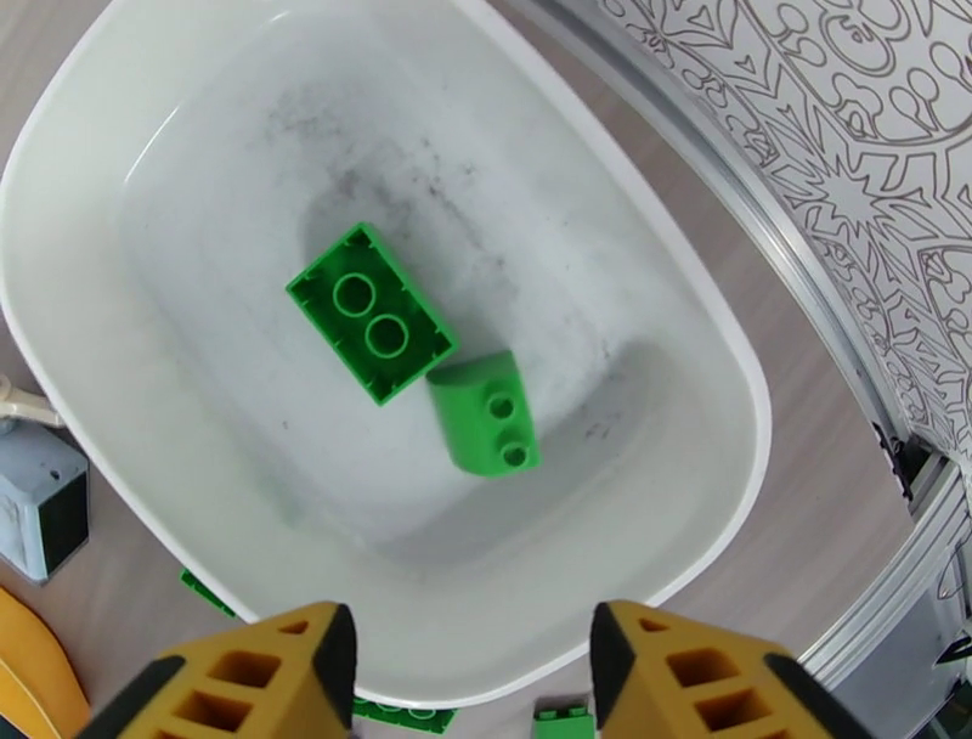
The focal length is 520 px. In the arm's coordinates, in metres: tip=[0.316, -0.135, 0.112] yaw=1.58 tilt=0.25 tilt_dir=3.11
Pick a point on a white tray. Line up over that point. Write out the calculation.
White tray: at (401, 159)
Where the gripper would land: (485, 449)
Offset right in the picture ≈ -0.027 m
Offset up in the picture ≈ 0.102 m
Picture right, in the arm's axes = (cos(yaw), sin(yaw)) = (cos(1.58), sin(1.58)) = (-0.009, 1.000)
Picture up, in the arm's axes = (-sin(yaw), cos(yaw)) = (-1.000, -0.009)
Move = offset right · picture right + offset up · picture up = -0.027 · (-0.009, 1.000) + 0.102 · (-1.000, -0.009) = (-0.102, -0.028) m
New position = tip + move = (0.316, -0.135) + (-0.102, -0.028) = (0.214, -0.163) m
Distance to move = √((-0.102)² + (-0.028)²) = 0.106 m
Already lined up (within 0.02 m)? 0.106 ≥ 0.02, so no
